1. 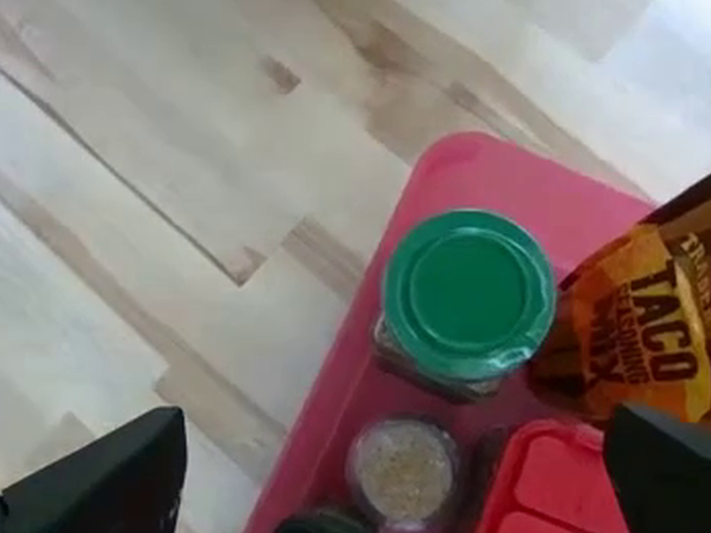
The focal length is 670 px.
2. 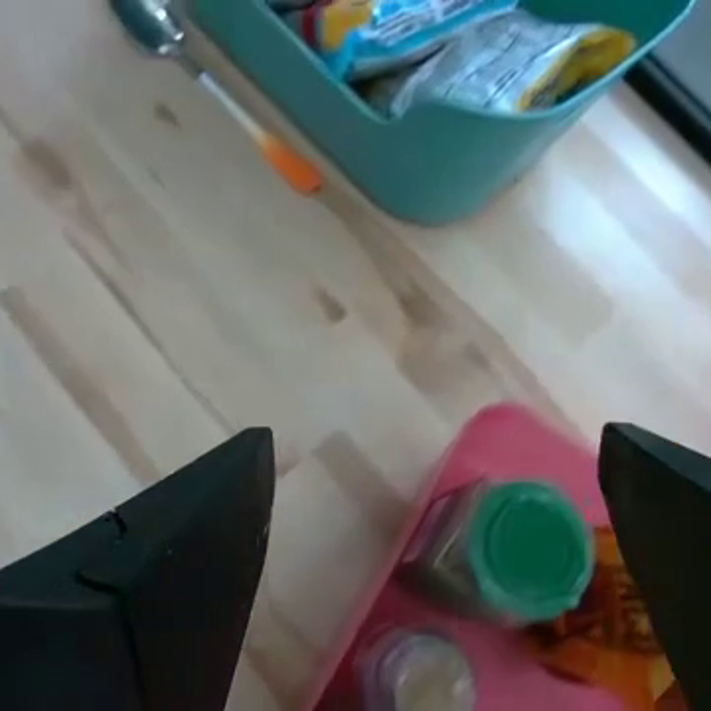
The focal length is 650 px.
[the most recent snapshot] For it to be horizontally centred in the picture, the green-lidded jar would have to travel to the left.
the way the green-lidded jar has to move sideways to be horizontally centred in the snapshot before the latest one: left.
